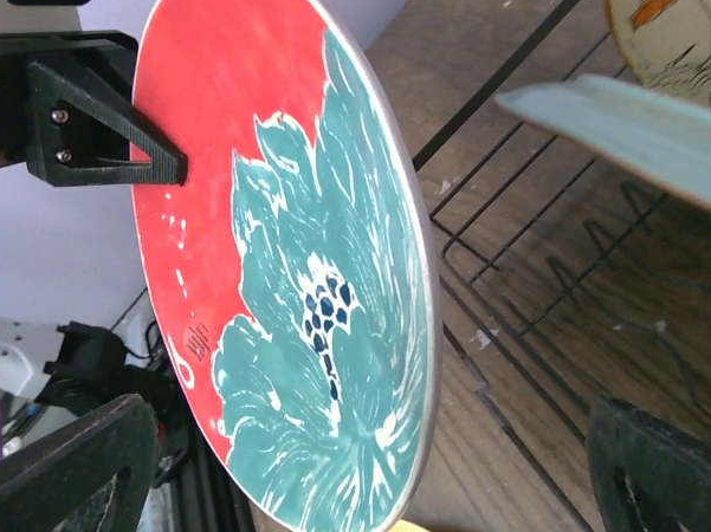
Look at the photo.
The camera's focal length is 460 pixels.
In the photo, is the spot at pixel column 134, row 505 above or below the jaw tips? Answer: In the photo, the spot at pixel column 134, row 505 is below the jaw tips.
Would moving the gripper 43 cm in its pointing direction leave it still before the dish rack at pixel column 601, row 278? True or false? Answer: false
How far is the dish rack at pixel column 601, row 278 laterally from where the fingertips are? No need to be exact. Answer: Estimate: 15 cm to the right.
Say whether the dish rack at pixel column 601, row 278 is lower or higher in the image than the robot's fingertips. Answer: The dish rack at pixel column 601, row 278 is higher in the image.
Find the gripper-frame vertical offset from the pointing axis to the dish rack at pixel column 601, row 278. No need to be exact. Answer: Shift 7 cm down.
